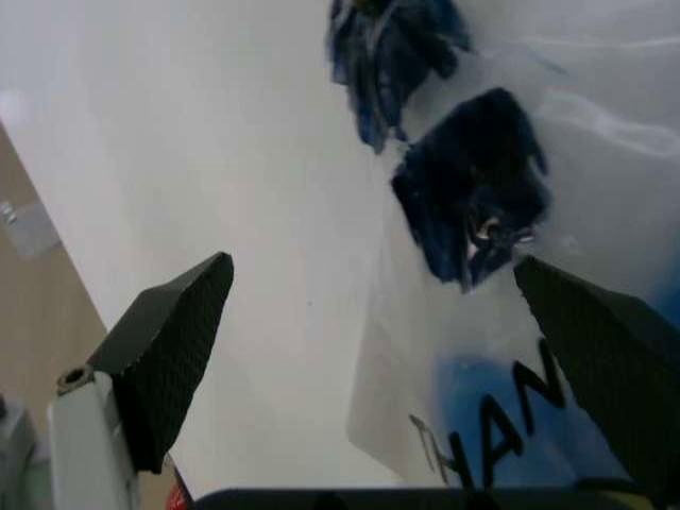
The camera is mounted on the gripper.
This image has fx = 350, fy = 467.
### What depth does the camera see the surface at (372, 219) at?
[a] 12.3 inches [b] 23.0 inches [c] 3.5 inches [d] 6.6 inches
[d] 6.6 inches

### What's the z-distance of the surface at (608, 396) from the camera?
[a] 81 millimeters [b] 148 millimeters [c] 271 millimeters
[a] 81 millimeters

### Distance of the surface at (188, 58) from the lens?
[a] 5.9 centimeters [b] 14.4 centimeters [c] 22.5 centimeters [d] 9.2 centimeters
[c] 22.5 centimeters

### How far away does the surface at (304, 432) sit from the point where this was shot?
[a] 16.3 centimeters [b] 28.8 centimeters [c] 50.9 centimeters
[b] 28.8 centimeters

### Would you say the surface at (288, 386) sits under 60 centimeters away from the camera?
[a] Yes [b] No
[a] Yes

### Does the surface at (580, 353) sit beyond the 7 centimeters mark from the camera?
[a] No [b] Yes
[b] Yes

